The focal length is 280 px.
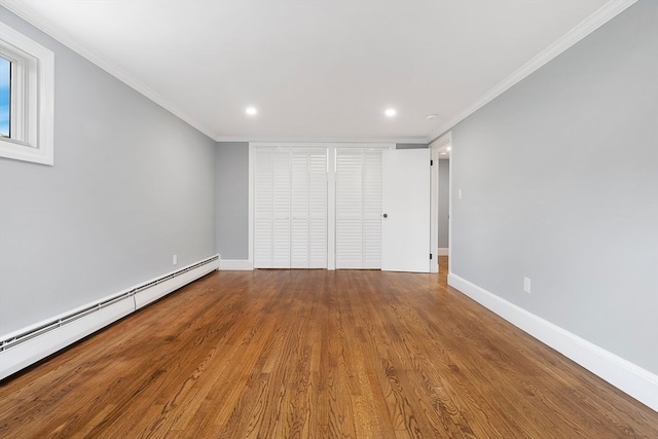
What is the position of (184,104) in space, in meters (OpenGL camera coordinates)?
(-1.79, 1.43, -3.42)

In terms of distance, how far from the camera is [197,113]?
3.75 metres

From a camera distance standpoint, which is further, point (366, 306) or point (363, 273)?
point (363, 273)

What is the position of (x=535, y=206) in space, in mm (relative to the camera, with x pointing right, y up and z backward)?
(1757, 114, -2357)

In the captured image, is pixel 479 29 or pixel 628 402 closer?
pixel 628 402

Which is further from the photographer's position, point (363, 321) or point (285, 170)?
point (285, 170)

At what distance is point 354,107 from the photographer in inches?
134

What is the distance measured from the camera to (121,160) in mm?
2670

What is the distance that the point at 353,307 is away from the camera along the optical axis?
2.98 meters

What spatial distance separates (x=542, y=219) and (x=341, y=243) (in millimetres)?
3182

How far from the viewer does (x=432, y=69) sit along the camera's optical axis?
2516mm

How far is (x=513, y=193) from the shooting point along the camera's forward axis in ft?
8.65

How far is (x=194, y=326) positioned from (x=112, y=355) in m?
0.61

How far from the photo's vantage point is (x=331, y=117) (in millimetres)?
3795

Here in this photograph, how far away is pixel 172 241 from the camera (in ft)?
11.6

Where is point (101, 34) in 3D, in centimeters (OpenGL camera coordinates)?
(-170, 138, -207)

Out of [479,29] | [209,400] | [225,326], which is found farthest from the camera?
[225,326]

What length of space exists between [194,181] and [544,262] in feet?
14.1

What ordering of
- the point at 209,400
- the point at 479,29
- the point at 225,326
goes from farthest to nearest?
the point at 225,326 → the point at 479,29 → the point at 209,400

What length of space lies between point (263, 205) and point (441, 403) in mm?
4136

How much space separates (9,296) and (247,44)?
2.33 meters

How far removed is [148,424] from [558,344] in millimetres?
2670

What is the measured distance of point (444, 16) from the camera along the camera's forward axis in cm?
184
